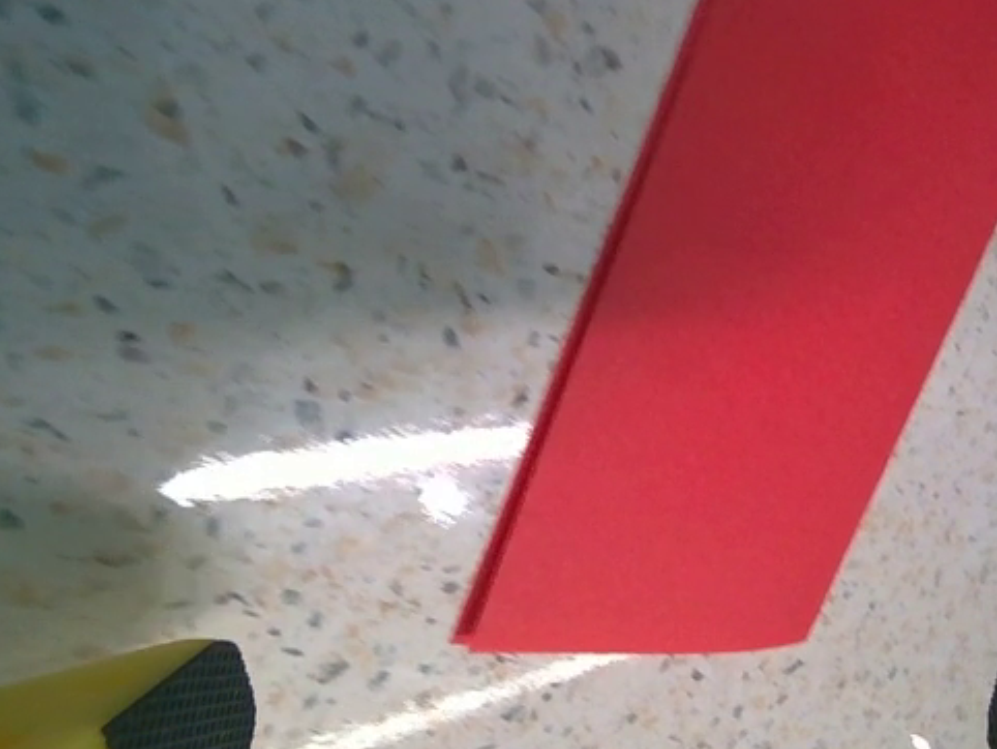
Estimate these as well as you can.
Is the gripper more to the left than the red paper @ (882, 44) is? yep
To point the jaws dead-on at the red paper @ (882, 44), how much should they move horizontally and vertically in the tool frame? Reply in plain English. The alignment correction needed for the red paper @ (882, 44) in the tool frame is 4.4 cm right and 6.3 cm up.
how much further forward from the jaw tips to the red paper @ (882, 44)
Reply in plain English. The approach depth from the fingertips to the red paper @ (882, 44) is about 8.1 cm.
